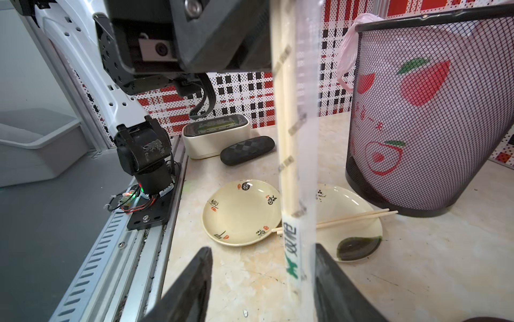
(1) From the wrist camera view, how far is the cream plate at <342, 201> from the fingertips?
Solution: about 11.7 in
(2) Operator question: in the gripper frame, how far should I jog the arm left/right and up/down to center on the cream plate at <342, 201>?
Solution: 6.2 in right, 5.3 in down
